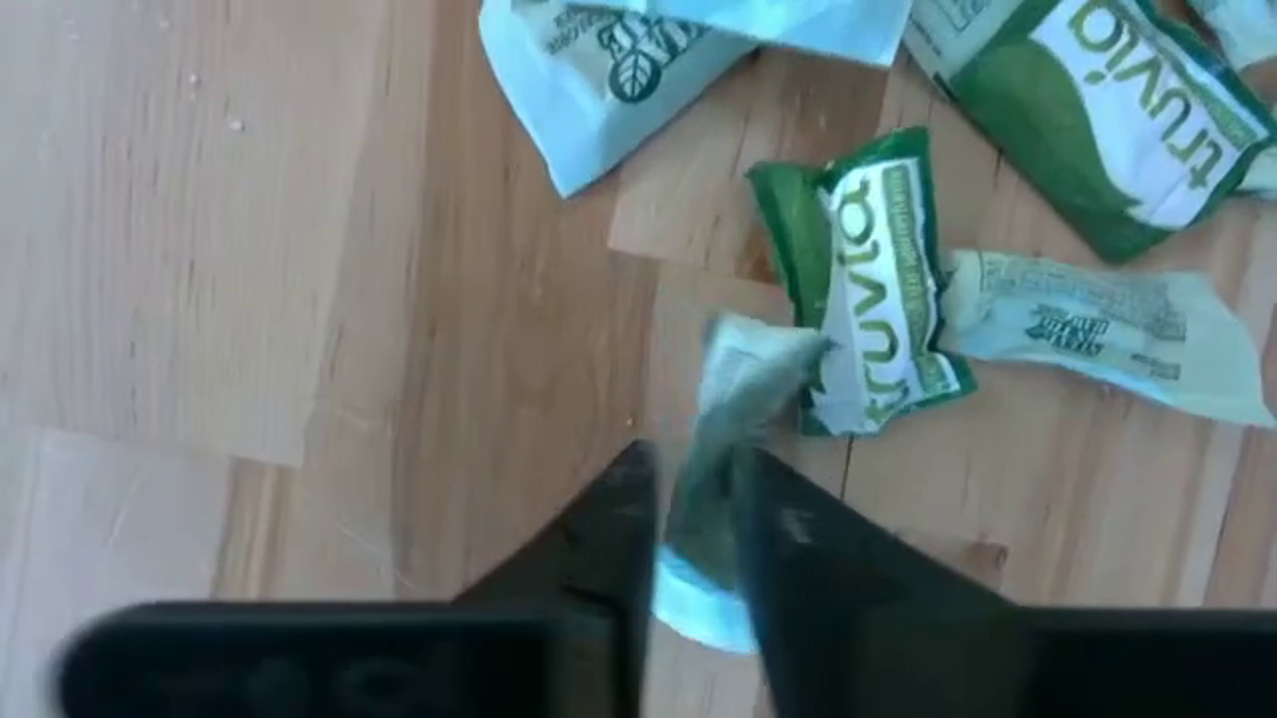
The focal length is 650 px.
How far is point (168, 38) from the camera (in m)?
0.10
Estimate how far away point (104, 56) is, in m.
0.10
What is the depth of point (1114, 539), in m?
0.13
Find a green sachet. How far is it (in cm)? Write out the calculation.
Position in the image: (849, 210)
Edges: (839, 161), (896, 416)
Size in the image = √((896 − 839)² + (416 − 161)²) = 261 px
Real size ≈ 4.5 cm
Distance = focal length × real size ÷ size in the image = 650 × 4.5 ÷ 261 = 11.2 cm
